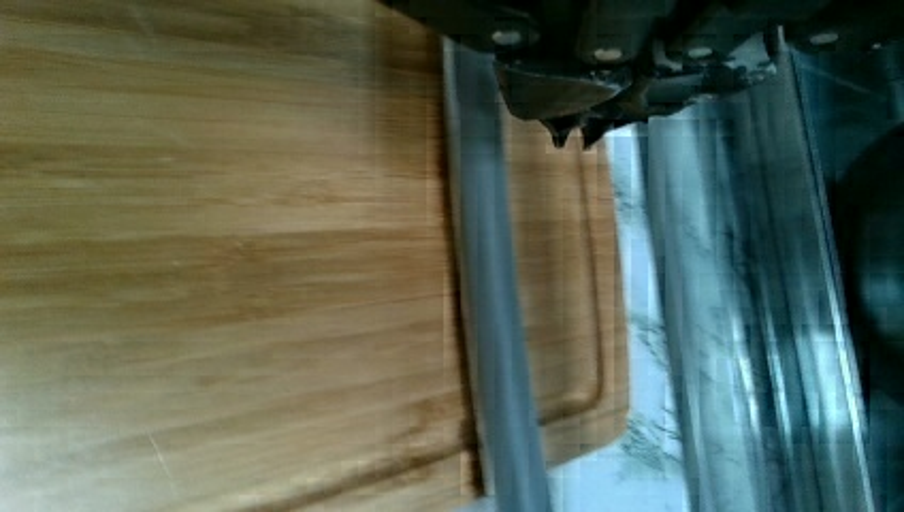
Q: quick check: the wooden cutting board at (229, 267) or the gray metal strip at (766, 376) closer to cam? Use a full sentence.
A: When the wooden cutting board at (229, 267) and the gray metal strip at (766, 376) are compared by distance to the camera, the closer is the wooden cutting board.
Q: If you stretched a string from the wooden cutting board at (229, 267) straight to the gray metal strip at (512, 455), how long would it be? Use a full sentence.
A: Measured in 3D, the distance from the wooden cutting board at (229, 267) to the gray metal strip at (512, 455) is 3.8 in.
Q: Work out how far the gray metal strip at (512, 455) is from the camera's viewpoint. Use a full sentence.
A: The z-distance from the camera to the gray metal strip at (512, 455) is 7.5 in.
